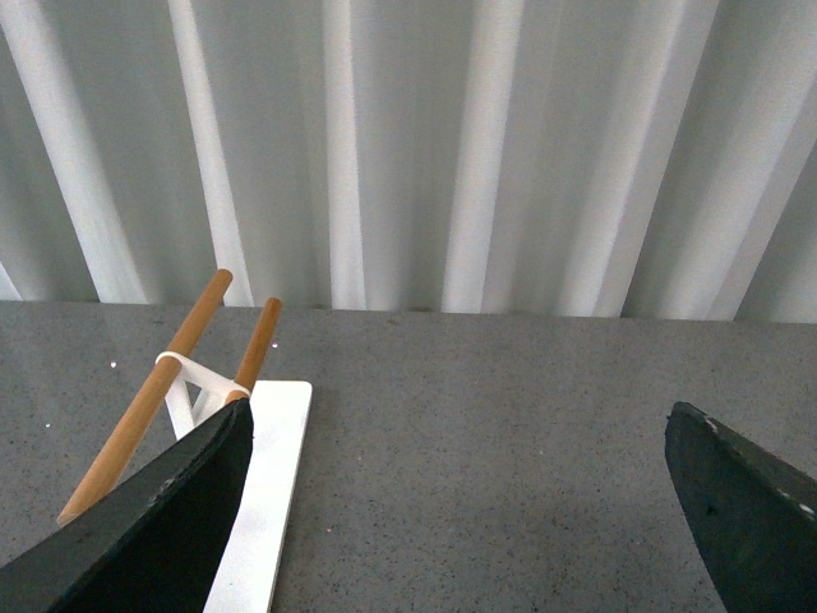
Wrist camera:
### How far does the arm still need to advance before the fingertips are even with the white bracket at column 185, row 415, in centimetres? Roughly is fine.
~20 cm

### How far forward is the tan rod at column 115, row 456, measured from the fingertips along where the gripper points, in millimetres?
~114 mm

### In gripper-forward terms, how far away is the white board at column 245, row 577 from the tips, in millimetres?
~133 mm

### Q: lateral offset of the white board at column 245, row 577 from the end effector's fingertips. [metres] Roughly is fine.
left: 0.12 m

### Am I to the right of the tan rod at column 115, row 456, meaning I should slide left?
yes

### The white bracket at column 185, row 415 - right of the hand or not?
no

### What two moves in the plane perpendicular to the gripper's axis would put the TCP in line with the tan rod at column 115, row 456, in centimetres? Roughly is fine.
left: 16 cm / down: 13 cm

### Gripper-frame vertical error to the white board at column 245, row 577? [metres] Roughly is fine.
down: 0.26 m

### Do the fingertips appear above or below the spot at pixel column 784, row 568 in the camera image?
above

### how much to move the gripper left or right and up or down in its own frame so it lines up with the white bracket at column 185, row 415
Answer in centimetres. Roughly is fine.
left: 17 cm / down: 17 cm

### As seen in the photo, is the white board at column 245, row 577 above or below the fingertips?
below

